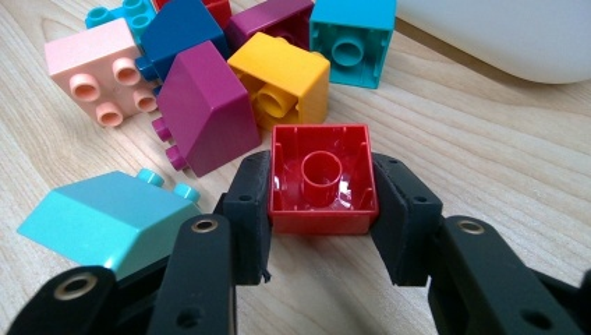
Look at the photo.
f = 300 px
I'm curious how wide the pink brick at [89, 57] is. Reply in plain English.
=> Roughly 1.1 inches.
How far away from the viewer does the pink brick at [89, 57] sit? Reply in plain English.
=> Somewhere near 4.3 inches.
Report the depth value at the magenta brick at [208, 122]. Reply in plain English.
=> Depth: 3.9 inches.
